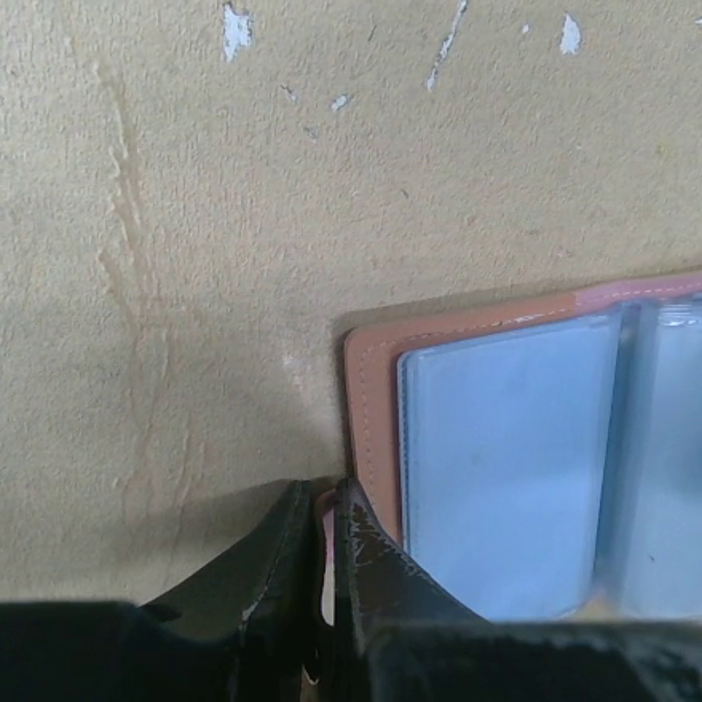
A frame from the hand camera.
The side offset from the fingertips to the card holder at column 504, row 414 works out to four centimetres right.
